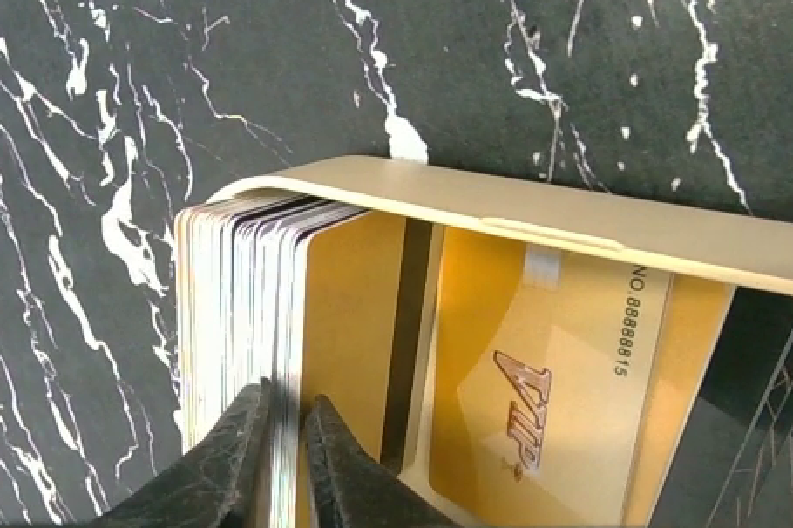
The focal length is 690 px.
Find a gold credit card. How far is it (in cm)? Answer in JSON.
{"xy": [548, 331], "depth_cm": 15.6}
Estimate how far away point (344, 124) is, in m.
0.18
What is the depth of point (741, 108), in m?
0.13
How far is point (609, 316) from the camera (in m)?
0.15
